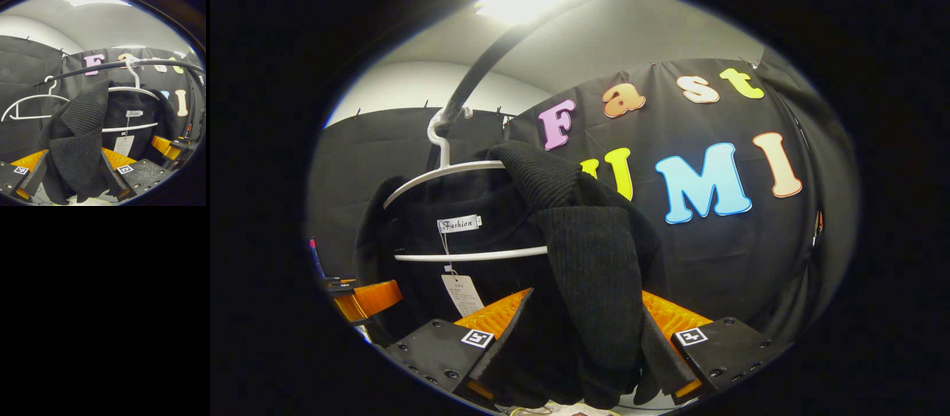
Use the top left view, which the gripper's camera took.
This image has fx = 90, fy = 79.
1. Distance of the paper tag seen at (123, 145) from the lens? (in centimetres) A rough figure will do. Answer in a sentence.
Measured from the camera, the paper tag seen at (123, 145) is 22 centimetres away.
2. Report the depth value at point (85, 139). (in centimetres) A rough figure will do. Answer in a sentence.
The distance from the camera to point (85, 139) is 10 centimetres.
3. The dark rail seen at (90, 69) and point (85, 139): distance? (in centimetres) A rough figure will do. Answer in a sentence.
The vector from the dark rail seen at (90, 69) to point (85, 139) has a length of 21 centimetres.
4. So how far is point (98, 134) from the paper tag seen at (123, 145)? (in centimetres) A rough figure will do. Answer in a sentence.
distance from point (98, 134) to the paper tag seen at (123, 145) is roughly 15 centimetres
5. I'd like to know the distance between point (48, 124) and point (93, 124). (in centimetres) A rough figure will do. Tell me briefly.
Straight-line distance, point (48, 124) to point (93, 124): 8 centimetres.
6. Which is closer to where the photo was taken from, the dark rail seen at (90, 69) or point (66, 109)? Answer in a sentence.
Of the dark rail seen at (90, 69) and point (66, 109), the camera is closer to point (66, 109).
